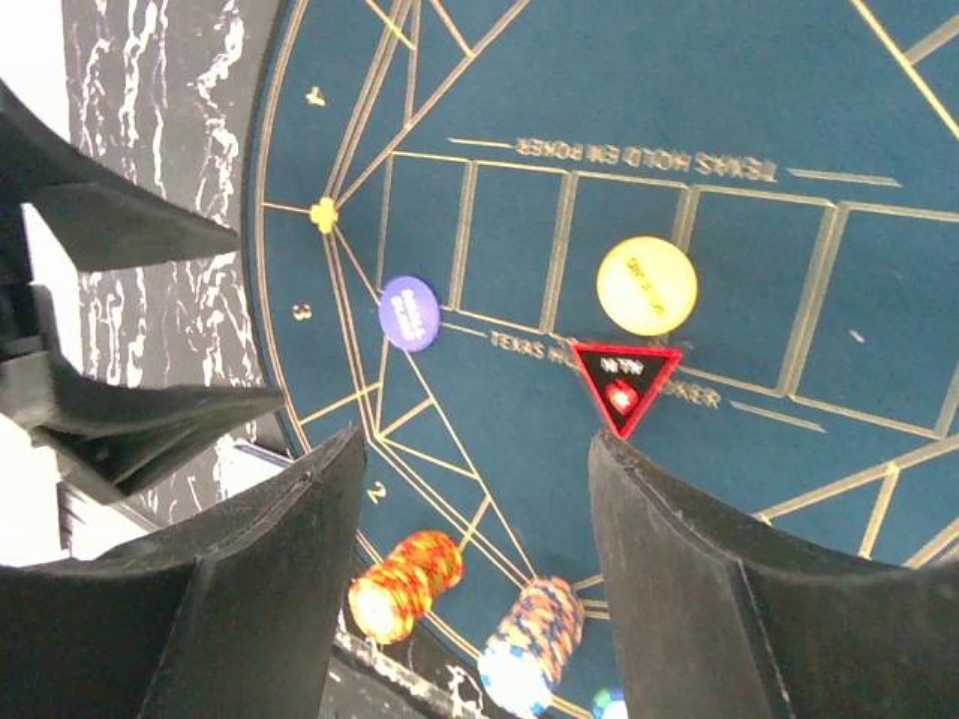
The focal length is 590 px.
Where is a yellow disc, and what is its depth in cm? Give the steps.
Location: (648, 277)
Edge pixels: (597, 286), (696, 286)
Size in pixels = 696 - 597 = 99 px
True size ≈ 5.0 cm
Depth = focal length × true size / size in pixels = 590 × 5.0 / 99 = 29.8 cm
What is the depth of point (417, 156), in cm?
35.9
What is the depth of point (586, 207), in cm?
30.9
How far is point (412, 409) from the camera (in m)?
0.394
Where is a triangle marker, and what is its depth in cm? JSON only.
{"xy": [627, 378], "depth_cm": 30.7}
